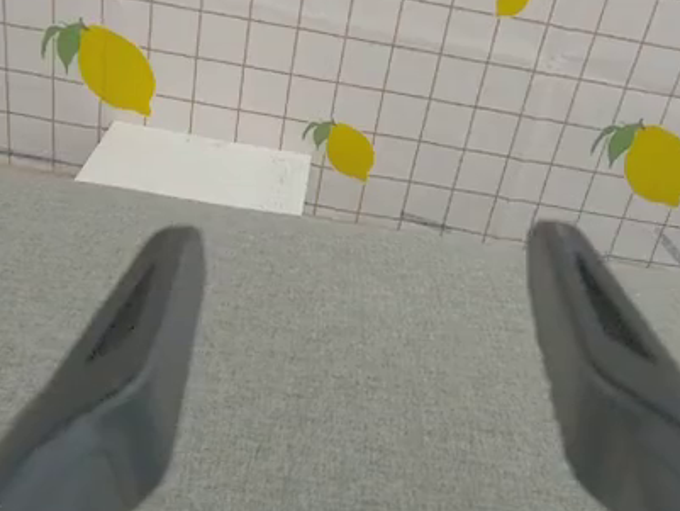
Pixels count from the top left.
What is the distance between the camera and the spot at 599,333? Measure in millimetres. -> approximately 94 mm
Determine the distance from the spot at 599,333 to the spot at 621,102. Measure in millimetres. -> approximately 831 mm
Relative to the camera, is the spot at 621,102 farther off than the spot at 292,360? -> yes
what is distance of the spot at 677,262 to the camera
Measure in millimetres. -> approximately 972 mm
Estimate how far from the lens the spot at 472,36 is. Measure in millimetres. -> approximately 831 mm
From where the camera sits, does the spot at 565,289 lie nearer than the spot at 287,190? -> yes
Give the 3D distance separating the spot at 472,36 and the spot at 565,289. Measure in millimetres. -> approximately 773 mm
